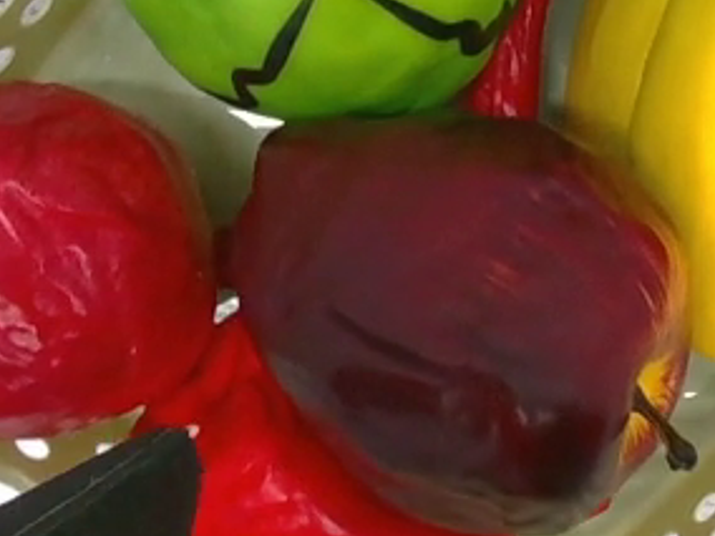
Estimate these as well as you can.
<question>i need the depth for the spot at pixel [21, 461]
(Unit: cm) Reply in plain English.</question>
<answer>The camera is separated from the spot at pixel [21, 461] by 23.1 centimetres.</answer>
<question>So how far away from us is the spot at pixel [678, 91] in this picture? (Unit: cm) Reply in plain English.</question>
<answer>The camera sees the spot at pixel [678, 91] at a depth of 17.2 centimetres.</answer>
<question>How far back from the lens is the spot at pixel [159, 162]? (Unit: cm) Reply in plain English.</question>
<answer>The scene depth at the spot at pixel [159, 162] is 21.0 centimetres.</answer>
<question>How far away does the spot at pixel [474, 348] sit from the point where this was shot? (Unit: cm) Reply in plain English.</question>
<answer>From the viewpoint of this photo, the spot at pixel [474, 348] is 14.6 centimetres away.</answer>
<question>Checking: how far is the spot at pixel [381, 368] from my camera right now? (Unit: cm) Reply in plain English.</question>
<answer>From the lens, the spot at pixel [381, 368] is about 15.2 centimetres away.</answer>
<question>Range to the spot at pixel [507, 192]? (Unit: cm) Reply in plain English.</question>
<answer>From where the picture was taken, the spot at pixel [507, 192] is about 15.1 centimetres away.</answer>
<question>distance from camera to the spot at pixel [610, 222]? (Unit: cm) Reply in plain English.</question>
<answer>In camera coordinates, the spot at pixel [610, 222] has a depth of 15.1 centimetres.</answer>
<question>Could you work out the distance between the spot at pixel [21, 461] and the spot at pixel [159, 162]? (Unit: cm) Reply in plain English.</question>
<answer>The estimated distance from the spot at pixel [159, 162] to the spot at pixel [21, 461] is 7.7 centimetres.</answer>
